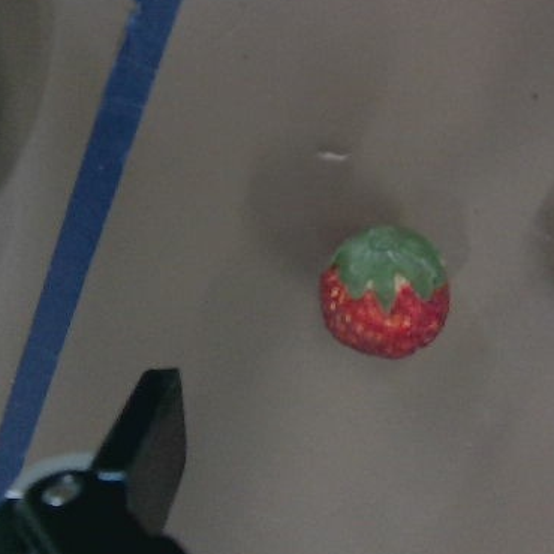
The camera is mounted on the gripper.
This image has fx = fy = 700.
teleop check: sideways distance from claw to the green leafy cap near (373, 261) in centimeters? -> Best guess: 0.4 centimeters to the left.
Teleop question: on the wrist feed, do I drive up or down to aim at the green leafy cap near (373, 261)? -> Looks like up.
